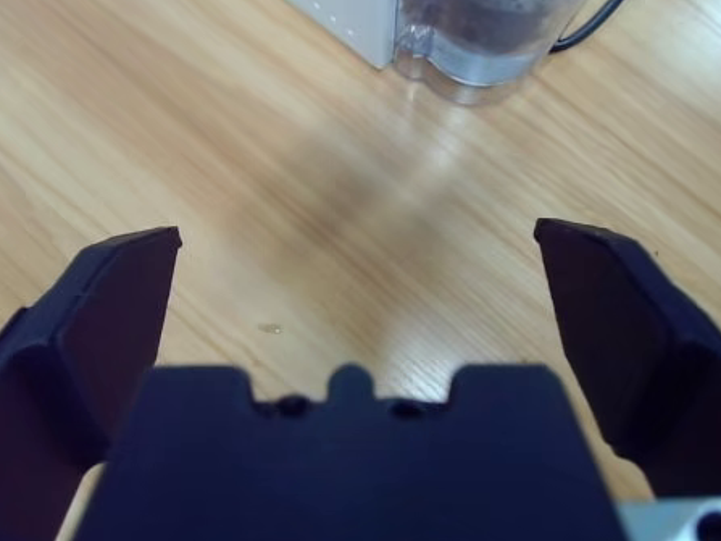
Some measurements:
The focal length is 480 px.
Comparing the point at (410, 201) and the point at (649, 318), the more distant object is the point at (410, 201).
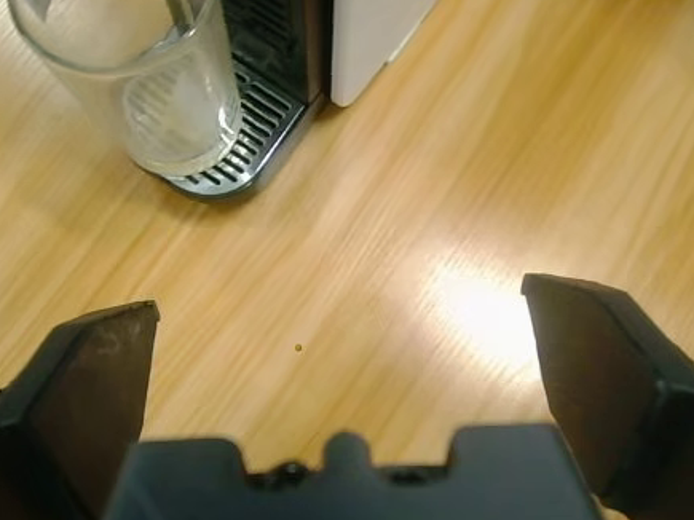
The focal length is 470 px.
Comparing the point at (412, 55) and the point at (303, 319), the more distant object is the point at (412, 55).
